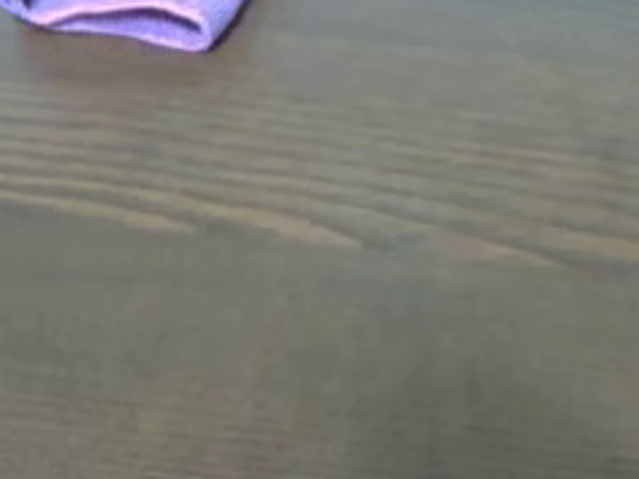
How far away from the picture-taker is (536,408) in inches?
10.47

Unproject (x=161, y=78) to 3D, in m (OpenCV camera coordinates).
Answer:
(-0.066, -0.070, 0.404)

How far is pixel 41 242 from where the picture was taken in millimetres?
331

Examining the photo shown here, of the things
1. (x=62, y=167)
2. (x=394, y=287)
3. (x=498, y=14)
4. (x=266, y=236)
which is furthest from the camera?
(x=498, y=14)

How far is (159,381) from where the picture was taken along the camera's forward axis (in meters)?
0.28

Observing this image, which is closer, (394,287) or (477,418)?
(477,418)

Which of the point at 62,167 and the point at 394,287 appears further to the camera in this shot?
the point at 62,167

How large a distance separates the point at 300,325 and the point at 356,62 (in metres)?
0.16

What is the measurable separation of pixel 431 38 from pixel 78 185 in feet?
0.59

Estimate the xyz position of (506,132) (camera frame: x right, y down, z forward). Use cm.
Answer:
(8.1, -4.6, 37.1)

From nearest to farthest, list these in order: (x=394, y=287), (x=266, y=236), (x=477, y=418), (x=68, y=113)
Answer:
1. (x=477, y=418)
2. (x=394, y=287)
3. (x=266, y=236)
4. (x=68, y=113)

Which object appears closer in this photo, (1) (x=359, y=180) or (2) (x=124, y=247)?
(2) (x=124, y=247)

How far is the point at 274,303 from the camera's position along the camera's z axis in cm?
30.4

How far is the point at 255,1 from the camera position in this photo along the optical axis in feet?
1.49

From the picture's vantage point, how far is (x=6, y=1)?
1.402 ft

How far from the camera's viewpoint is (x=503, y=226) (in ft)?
1.08

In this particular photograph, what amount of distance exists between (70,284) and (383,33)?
0.20 metres

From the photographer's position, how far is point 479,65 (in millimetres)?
410

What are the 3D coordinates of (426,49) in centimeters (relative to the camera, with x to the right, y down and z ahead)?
(5.3, -9.1, 42.0)

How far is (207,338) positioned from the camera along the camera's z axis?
294mm

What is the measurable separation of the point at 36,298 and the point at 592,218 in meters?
0.20

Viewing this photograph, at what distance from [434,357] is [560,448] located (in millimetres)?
52

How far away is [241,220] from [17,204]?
0.268 ft
